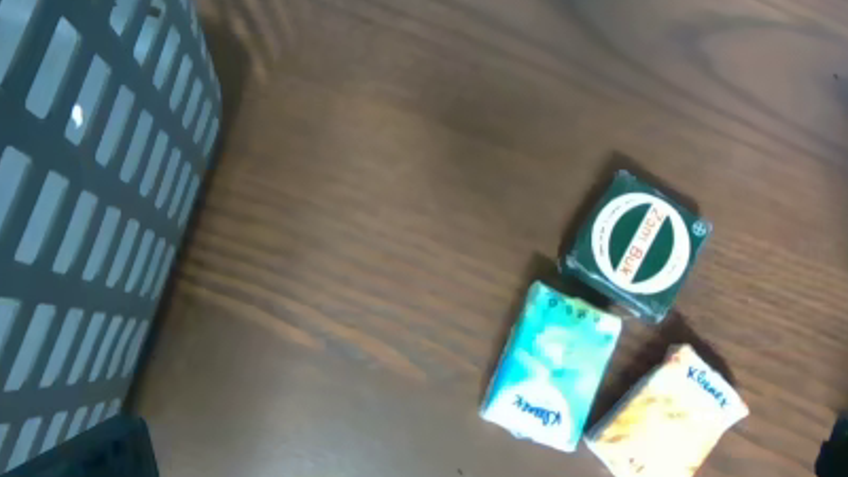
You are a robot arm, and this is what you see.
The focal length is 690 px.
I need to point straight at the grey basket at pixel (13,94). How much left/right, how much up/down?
left by 4.4 inches and up by 1.0 inches
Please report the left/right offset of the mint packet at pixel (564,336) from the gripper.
right by 1.7 inches
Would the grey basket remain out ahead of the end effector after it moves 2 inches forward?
yes
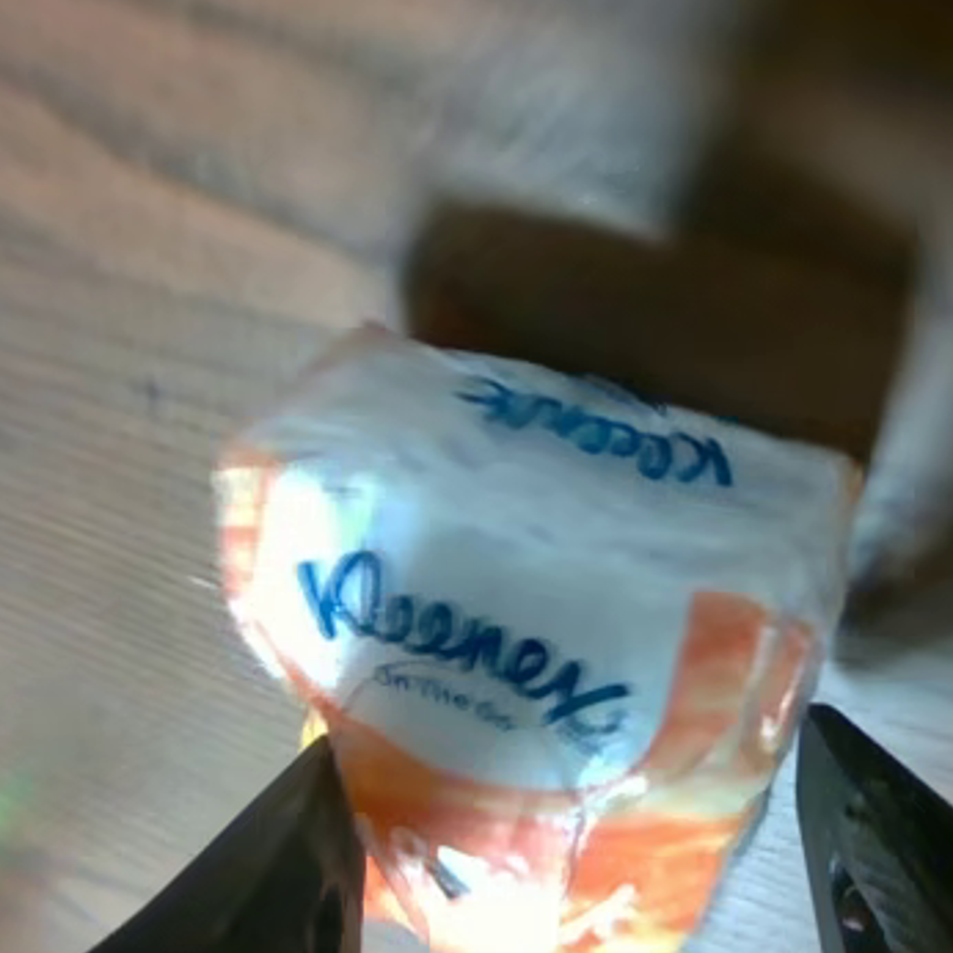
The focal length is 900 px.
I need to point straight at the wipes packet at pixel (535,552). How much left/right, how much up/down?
left by 0.0 inches and up by 1.4 inches
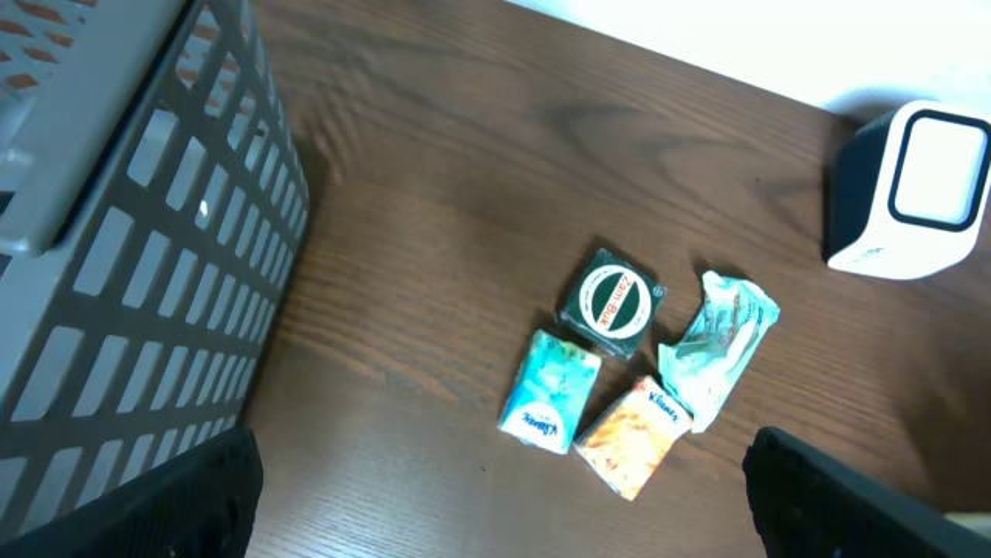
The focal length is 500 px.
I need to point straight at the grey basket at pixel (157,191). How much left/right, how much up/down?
left by 4.4 inches and up by 1.1 inches
